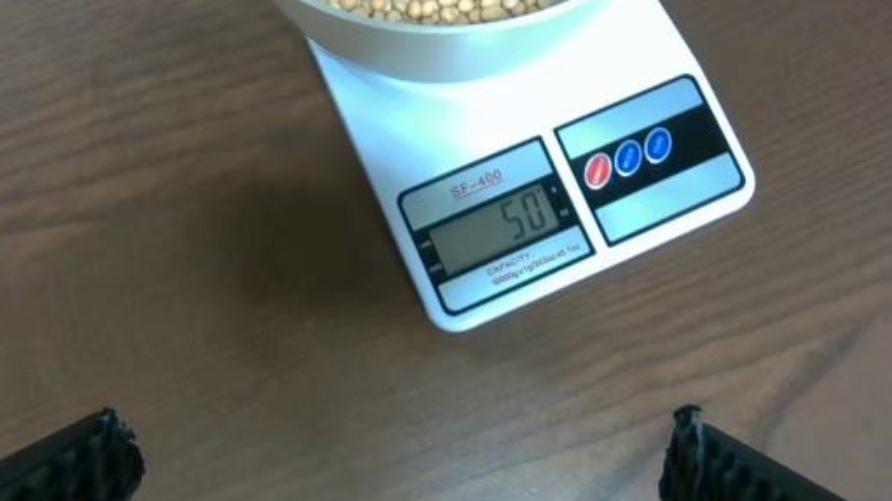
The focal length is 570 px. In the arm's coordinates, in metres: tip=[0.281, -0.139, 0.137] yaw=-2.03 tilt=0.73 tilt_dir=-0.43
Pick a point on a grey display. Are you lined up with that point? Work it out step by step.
Grey display: at (498, 227)
Where the gripper would land if lowered straight down: (408, 429)
Offset right in the image ≈ 0.036 m
Offset up in the image ≈ 0.080 m
Image right, in the arm's axes = (cos(yaw), sin(yaw)) = (cos(-2.03), sin(-2.03)) = (-0.443, -0.896)
Image up, in the arm's axes = (-sin(yaw), cos(yaw)) = (0.896, -0.443)
Move = offset right × image right + offset up × image up = 0.036 × (-0.443, -0.896) + 0.080 × (0.896, -0.443) = (0.056, -0.068) m
Goal = tip + move = (0.281, -0.139) + (0.056, -0.068) = (0.337, -0.207) m
Distance to move = √(0.056² + (-0.068)²) = 0.088 m
Lined up (within 0.02 m)? 0.088 ≥ 0.02, so no
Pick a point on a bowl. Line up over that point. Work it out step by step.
Bowl: at (425, 53)
Where the gripper would land if lowered straight down: (408, 429)
Offset right in the image ≈ 0.005 m
Offset up in the image ≈ 0.118 m
Image right, in the arm's axes = (cos(yaw), sin(yaw)) = (cos(-2.03), sin(-2.03)) = (-0.443, -0.896)
Image up, in the arm's axes = (-sin(yaw), cos(yaw)) = (0.896, -0.443)
Move = offset right × image right + offset up × image up = 0.005 × (-0.443, -0.896) + 0.118 × (0.896, -0.443) = (0.104, -0.057) m
Goal = tip + move = (0.281, -0.139) + (0.104, -0.057) = (0.385, -0.196) m
Distance to move = √(0.104² + (-0.057)²) = 0.119 m
Lined up before the move (within 0.02 m)? 0.119 ≥ 0.02, so no
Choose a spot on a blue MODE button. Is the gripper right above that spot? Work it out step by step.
Blue MODE button: at (657, 145)
Where the gripper would land if lowered straight down: (408, 429)
Offset right in the image ≈ 0.104 m
Offset up in the image ≈ 0.116 m
Image right, in the arm's axes = (cos(yaw), sin(yaw)) = (cos(-2.03), sin(-2.03)) = (-0.443, -0.896)
Image up, in the arm's axes = (-sin(yaw), cos(yaw)) = (0.896, -0.443)
Move = offset right × image right + offset up × image up = 0.104 × (-0.443, -0.896) + 0.116 × (0.896, -0.443) = (0.058, -0.145) m
Goal = tip + move = (0.281, -0.139) + (0.058, -0.145) = (0.339, -0.284) m
Distance to move = √(0.058² + (-0.145)²) = 0.156 m
Lined up (within 0.02 m)? 0.156 ≥ 0.02, so no
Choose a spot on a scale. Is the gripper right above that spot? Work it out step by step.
Scale: at (548, 166)
Where the gripper would land if lowered straight down: (408, 429)
Offset right in the image ≈ 0.058 m
Offset up in the image ≈ 0.106 m
Image right, in the arm's axes = (cos(yaw), sin(yaw)) = (cos(-2.03), sin(-2.03)) = (-0.443, -0.896)
Image up, in the arm's axes = (-sin(yaw), cos(yaw)) = (0.896, -0.443)
Move = offset right × image right + offset up × image up = 0.058 × (-0.443, -0.896) + 0.106 × (0.896, -0.443) = (0.069, -0.099) m
Goal = tip + move = (0.281, -0.139) + (0.069, -0.099) = (0.350, -0.238) m
Distance to move = √(0.069² + (-0.099)²) = 0.121 m
Lined up (within 0.02 m)? 0.121 ≥ 0.02, so no
